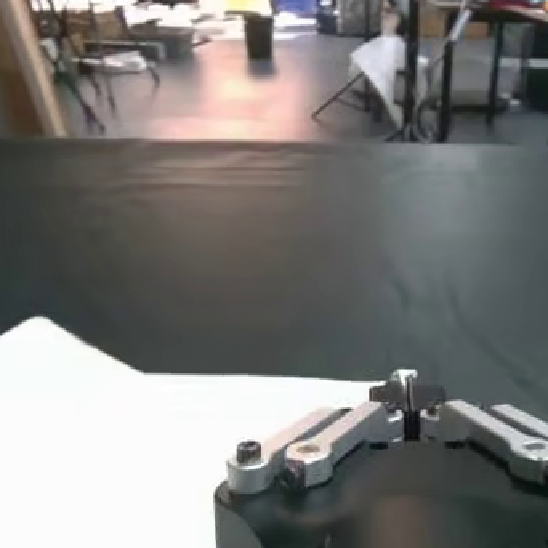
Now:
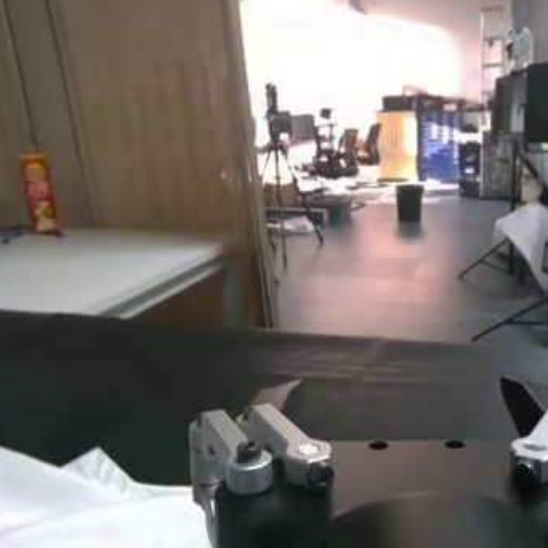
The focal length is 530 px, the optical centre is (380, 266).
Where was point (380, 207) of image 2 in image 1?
[227, 43]
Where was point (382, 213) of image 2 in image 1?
[229, 50]
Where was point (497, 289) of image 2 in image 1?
[353, 128]
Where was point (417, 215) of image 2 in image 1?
[268, 51]
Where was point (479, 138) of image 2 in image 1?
out of view
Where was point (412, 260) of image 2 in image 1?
[263, 100]
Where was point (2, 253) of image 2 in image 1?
out of view
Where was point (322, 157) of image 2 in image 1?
out of view
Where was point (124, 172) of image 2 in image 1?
out of view
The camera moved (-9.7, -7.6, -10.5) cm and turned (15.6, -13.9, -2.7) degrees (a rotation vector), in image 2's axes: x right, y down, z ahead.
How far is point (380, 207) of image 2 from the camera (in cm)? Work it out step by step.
Match in image 1: (227, 43)
Lens distortion: small
With the camera's turn undone = (227, 43) rotated by (-15.6, 13.9, 2.7) degrees = (372, 201)
Shift in x = 372 − 380 = -8 px, too small to triangulate
Depth ≈ 600.6 cm
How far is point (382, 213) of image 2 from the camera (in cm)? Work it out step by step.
Match in image 1: (229, 50)
Lens distortion: small
With the camera's turn undone = (229, 50) rotated by (-15.6, 13.9, 2.7) degrees = (374, 207)
Shift in x = 374 − 382 = -8 px, too small to triangulate
Depth ≈ 568.9 cm
